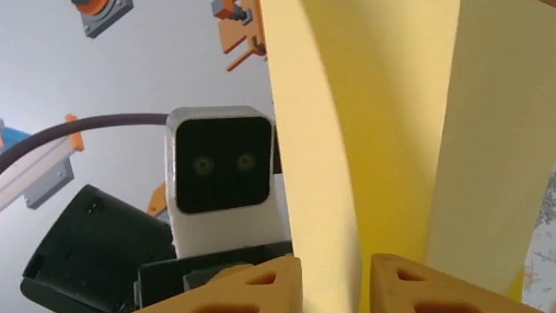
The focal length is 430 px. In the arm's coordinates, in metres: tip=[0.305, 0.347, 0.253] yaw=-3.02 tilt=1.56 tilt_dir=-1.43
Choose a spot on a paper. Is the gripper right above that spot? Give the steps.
Paper: at (409, 118)
Where the gripper would land: right of the image
Offset right in the image: about 0.025 m, after correcting for the viewing angle (in raw pixels, the point is left of the landing spot)
Offset up in the image: about 0.040 m
Image right, in the arm's axes = (cos(yaw), sin(yaw)) = (cos(-3.02), sin(-3.02)) = (-0.993, -0.121)
Image up, in the arm's axes = (-sin(yaw), cos(yaw)) = (0.121, -0.993)
Move = offset right * image right + offset up * image up = 0.025 * (-0.993, -0.121) + 0.040 * (0.121, -0.993) = (-0.020, -0.043) m
Goal = tip + move = (0.305, 0.347) + (-0.020, -0.043) = (0.285, 0.304) m
Distance to move = sqrt((-0.020)^2 + (-0.043)^2) = 0.047 m
Lined up (within 0.02 m)? 0.047 >= 0.02, so no
